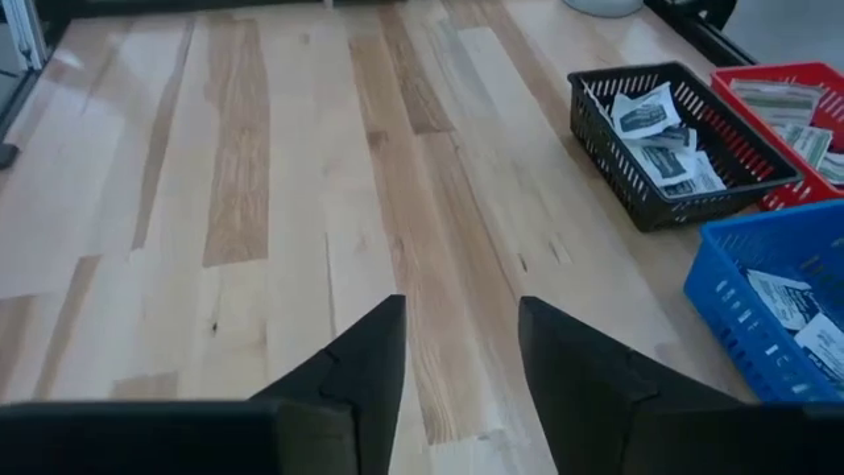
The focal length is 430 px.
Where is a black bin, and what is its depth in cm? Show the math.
Pixel: (754, 170)
Edge pixels: (606, 180), (722, 101)
Size in the image = √((722 - 606)² + (180 - 101)²) = 140 px
True size ≈ 11.4 cm
Distance from the camera = focal length · true size / size in the image = 430 · 11.4 / 140 = 35.0 cm
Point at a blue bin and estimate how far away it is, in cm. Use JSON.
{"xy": [783, 243], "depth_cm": 28.6}
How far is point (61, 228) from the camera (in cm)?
31.9
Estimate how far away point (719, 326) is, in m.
0.270
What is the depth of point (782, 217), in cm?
26.7
